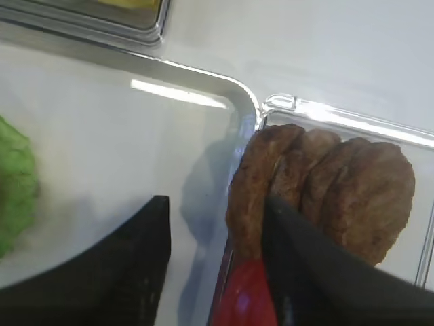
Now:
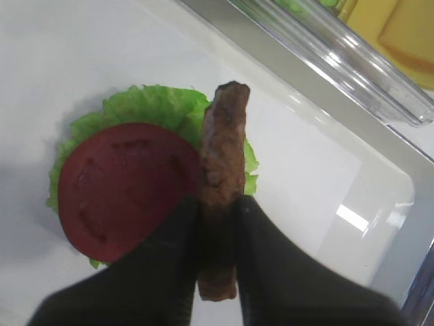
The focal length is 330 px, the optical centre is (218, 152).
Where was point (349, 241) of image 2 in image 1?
[177, 177]
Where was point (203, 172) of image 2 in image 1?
out of view
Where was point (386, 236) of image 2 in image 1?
[216, 161]
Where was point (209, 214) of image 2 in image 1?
moved
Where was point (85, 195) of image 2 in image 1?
out of view
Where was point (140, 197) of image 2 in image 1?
out of view
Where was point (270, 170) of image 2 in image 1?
[71, 139]
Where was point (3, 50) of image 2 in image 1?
out of view
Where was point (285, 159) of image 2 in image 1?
[83, 123]
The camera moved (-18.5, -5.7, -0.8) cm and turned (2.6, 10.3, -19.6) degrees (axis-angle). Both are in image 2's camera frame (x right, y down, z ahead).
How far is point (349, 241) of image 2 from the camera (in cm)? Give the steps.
Match in image 1: (177, 177)
Lens distortion: small
Without the rotation = (177, 177) rotated by (-2.6, -10.3, 19.6) degrees = (107, 167)
Disparity in x = 107 - 349 = -242 px
Pixels from centre = 107 - 218 = -111 px
Depth = (focal length · move right - pixels from centre · move ahead) / disparity = (330 · (-18.5) - (-111) · (-0.8)) / (-242) = (-6105 - 88.8) / (-242) = -6193.8 / (-242) = 25.6 cm
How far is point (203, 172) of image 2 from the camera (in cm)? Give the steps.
Match in image 1: out of view, so can't triangulate
Depth ≈ 11.3 cm
